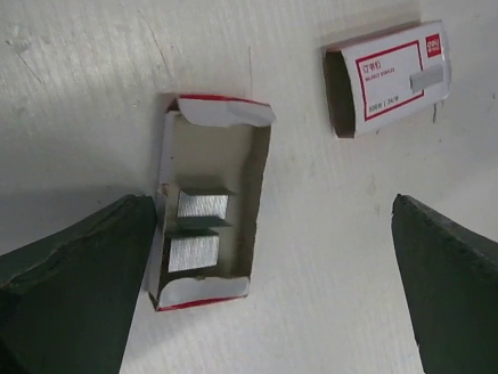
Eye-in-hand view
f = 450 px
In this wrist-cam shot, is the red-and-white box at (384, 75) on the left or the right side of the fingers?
right
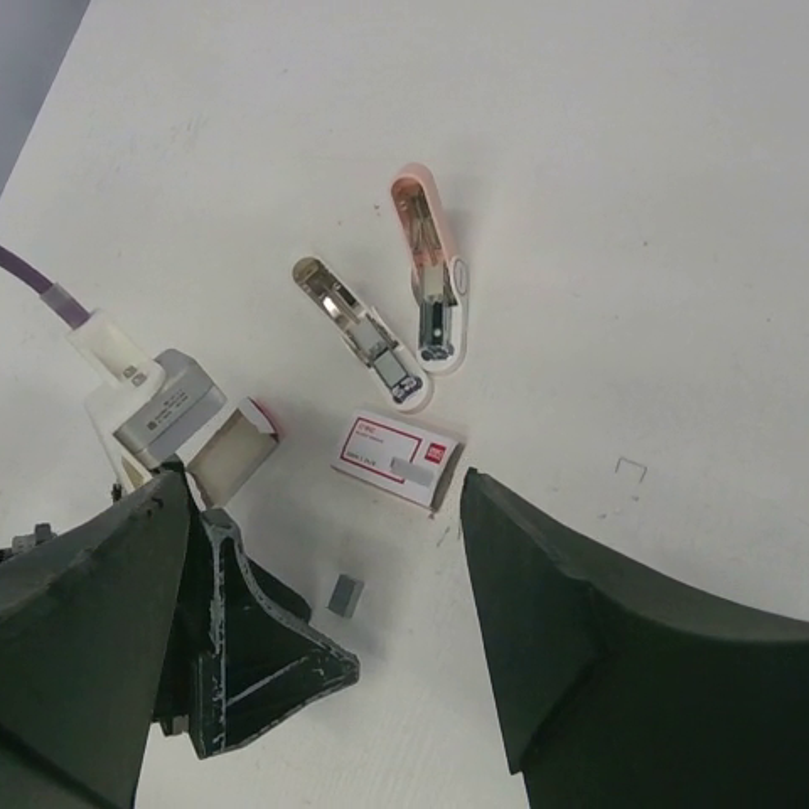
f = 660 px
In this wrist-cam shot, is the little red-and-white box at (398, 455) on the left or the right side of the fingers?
right
